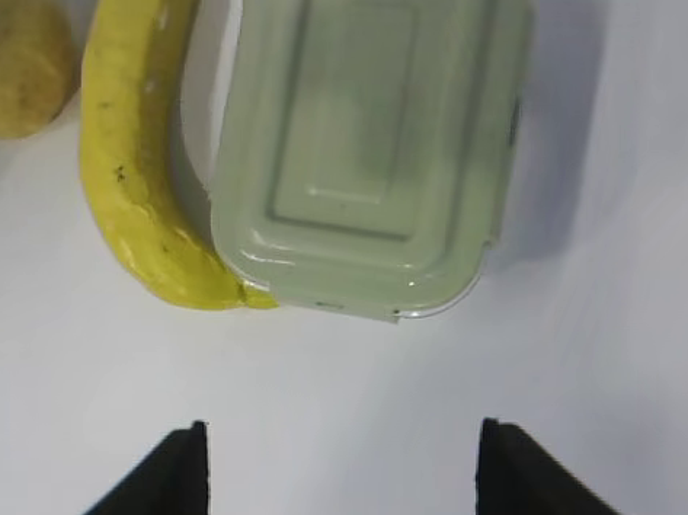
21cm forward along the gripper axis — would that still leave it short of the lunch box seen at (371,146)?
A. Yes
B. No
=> B
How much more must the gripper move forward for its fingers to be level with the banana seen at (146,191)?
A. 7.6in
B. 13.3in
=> A
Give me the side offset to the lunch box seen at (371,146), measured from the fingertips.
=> right by 0.6in
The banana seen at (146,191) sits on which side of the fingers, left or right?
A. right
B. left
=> B
